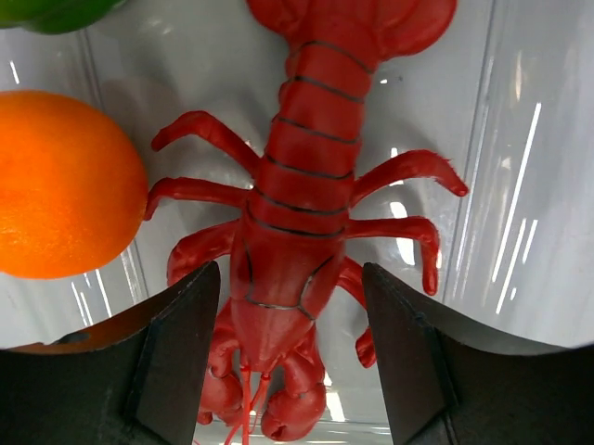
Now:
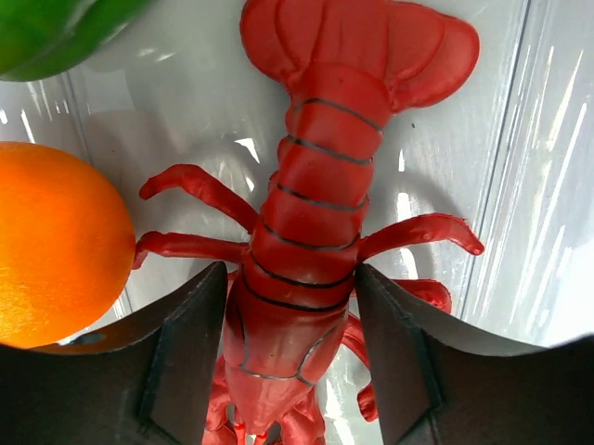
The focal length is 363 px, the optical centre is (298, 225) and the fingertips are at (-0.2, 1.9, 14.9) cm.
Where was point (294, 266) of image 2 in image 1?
[295, 193]
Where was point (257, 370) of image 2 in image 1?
[262, 299]
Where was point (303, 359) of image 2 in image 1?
[304, 287]
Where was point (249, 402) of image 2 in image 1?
[254, 334]
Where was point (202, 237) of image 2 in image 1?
[210, 182]
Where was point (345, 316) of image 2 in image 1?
[342, 253]
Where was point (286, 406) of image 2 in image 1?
[289, 340]
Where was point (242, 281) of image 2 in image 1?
[247, 214]
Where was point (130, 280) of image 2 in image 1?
[140, 231]
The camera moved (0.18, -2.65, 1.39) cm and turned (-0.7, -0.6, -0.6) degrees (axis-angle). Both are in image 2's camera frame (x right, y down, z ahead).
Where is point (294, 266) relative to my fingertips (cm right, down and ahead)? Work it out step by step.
Match in image 1: (295, 193)
Lens distortion: small
Without the rotation = (295, 193) rotated by (0.7, 0.6, 0.6) degrees = (299, 189)
Disparity in y = 189 - 266 = -77 px
Pixels from centre = 189 - 225 = -36 px
Depth = (focal length * move down - pixels from centre * move ahead) / disparity = (363 * (-2.65) - (-36) * 1.39) / (-77) = (-961.95 - (-50.04)) / (-77) = -911.91 / (-77) = 11.8 cm
Right of the camera = (x - centre x) * depth / focal length = (294 - 298) * 11.8 / 363 = -0.1 cm
Down from the camera = (y - centre y) * depth / focal length = (266 - 225) * 11.8 / 363 = 1.3 cm
From the fingertips = (right, down, depth) - fingertips = (-0.1, 1.3, 11.8) - (-0.2, 1.9, 14.9) = (0.1, -0.6, -3.1) cm
Would closing now pinch that exact spot? no
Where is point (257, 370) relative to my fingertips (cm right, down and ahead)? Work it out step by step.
Match in image 1: (262, 299)
Lens distortion: small
Without the rotation = (262, 299) rotated by (0.7, 0.6, 0.6) degrees = (265, 294)
Disparity in y = 294 - 370 = -76 px
Pixels from centre = 294 - 225 = 69 px
Depth = (focal length * move down - pixels from centre * move ahead) / disparity = (363 * (-2.65) - 69 * 1.39) / (-76) = (-961.95 - 95.91) / (-76) = -1057.86 / (-76) = 13.9 cm
Right of the camera = (x - centre x) * depth / focal length = (257 - 298) * 13.9 / 363 = -1.6 cm
Down from the camera = (y - centre y) * depth / focal length = (370 - 225) * 13.9 / 363 = 5.6 cm
From the fingertips = (right, down, depth) - fingertips = (-1.6, 5.6, 13.9) - (-0.2, 1.9, 14.9) = (-1.4, 3.7, -1.0) cm
Would closing now pinch that exact spot? maybe
